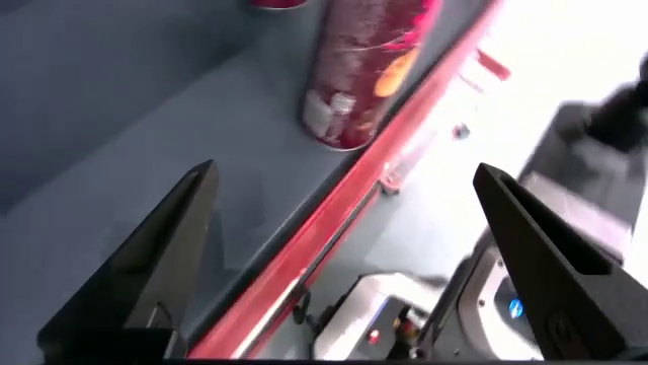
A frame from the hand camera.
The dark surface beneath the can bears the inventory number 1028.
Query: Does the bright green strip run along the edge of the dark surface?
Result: The strip is red, not green.
Query: What's the distance from my viewpoint to the maroon can at (359, 71), in metres? Round it.
Result: 0.20 meters
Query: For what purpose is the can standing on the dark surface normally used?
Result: Holding a beverage
Query: What's the camera's distance to pixel (189, 46), in metres? Round it.
Result: 0.29 meters
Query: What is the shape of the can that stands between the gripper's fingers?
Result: The can is cylindrical.
Query: What's the distance from my viewpoint to pixel (389, 203), in metres? Round it.
Result: 1.30 meters
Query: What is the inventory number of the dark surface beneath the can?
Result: The inventory number of the dark surface is 1028.
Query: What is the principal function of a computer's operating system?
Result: An operating system manages the computer's hardware and provides services to its programs.
